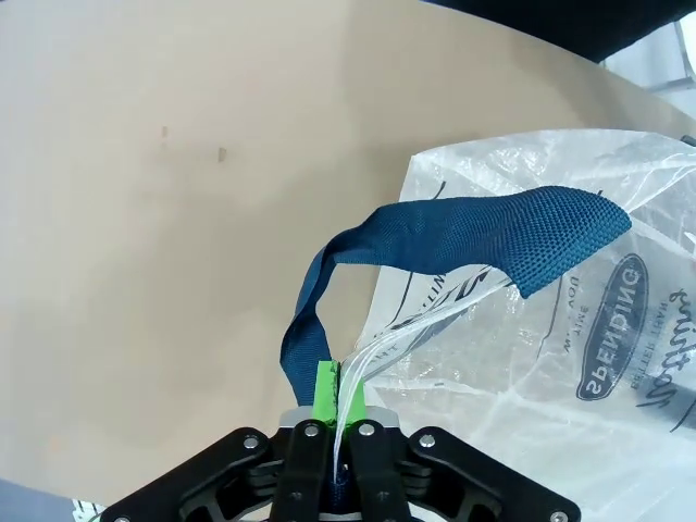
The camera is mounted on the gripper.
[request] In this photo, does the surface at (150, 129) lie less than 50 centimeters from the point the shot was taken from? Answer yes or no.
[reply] yes
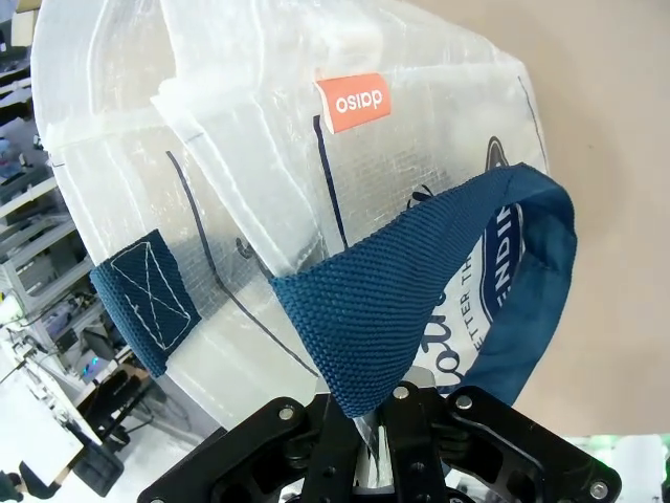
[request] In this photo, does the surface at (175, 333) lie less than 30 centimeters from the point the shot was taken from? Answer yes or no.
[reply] yes
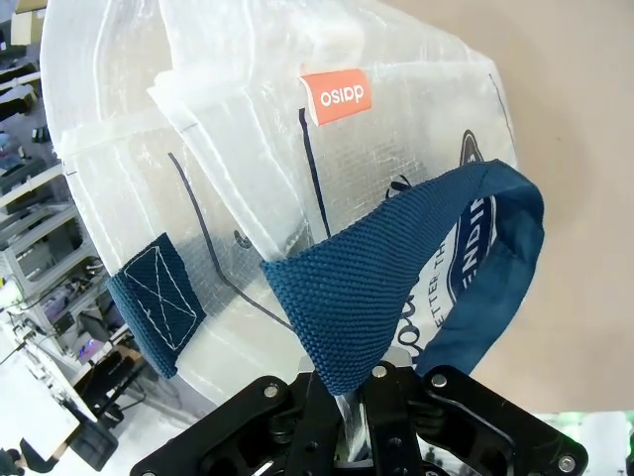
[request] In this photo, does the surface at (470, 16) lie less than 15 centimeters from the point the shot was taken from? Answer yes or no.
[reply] no
